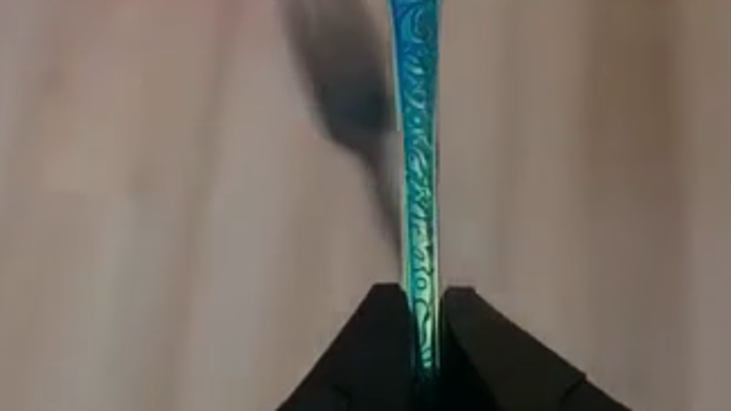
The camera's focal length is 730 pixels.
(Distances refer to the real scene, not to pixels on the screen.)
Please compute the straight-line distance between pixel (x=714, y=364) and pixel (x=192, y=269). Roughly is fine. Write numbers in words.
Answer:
Fifteen centimetres.
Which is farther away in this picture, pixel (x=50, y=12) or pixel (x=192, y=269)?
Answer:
Pixel (x=50, y=12).
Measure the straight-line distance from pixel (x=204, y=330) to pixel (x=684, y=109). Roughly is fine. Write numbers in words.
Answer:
Sixteen centimetres.
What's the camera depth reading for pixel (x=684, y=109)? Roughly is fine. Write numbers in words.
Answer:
Twenty-one centimetres.
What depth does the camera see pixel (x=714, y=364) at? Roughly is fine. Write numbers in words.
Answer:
Nineteen centimetres.
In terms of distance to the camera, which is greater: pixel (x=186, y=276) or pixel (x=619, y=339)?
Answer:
Pixel (x=186, y=276).
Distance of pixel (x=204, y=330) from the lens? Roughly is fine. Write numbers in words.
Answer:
Twenty-two centimetres.
